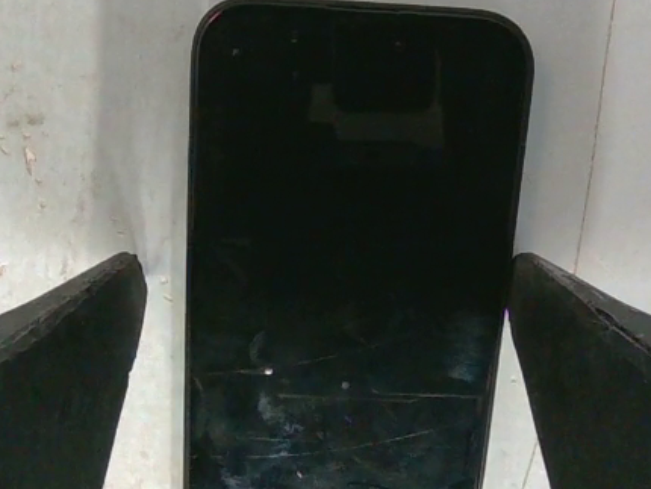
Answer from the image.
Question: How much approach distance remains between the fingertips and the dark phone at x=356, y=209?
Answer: 0.008 m

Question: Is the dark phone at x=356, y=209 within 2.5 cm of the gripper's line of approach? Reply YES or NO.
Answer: YES

